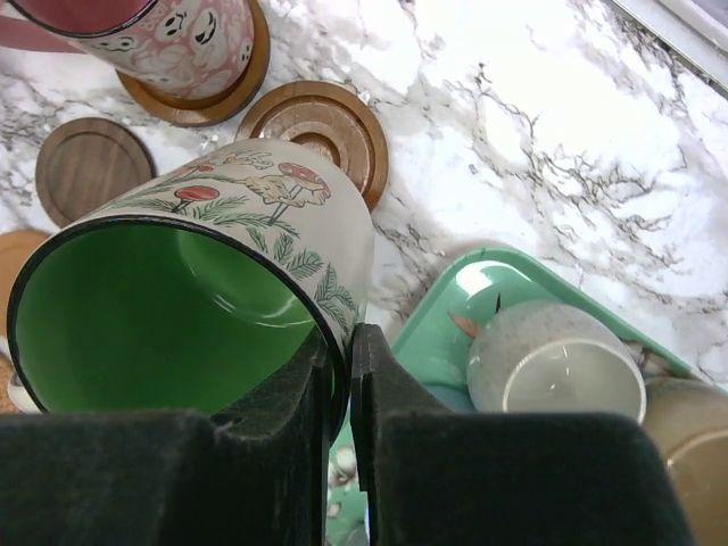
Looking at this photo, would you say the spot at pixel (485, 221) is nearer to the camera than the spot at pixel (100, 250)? No.
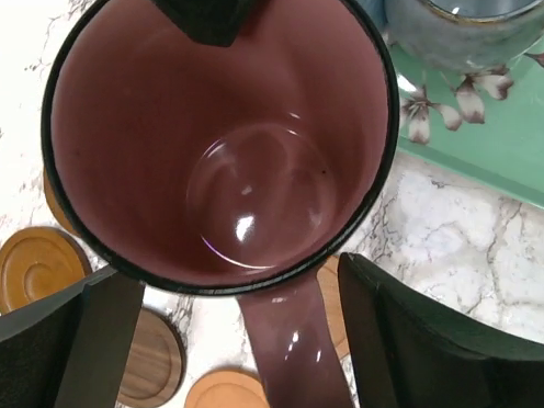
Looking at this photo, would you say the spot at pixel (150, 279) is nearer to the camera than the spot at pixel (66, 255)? Yes.
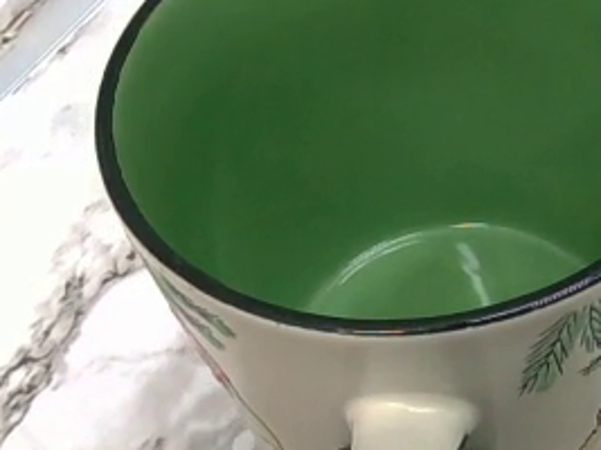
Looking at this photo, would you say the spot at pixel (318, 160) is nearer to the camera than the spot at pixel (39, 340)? Yes.
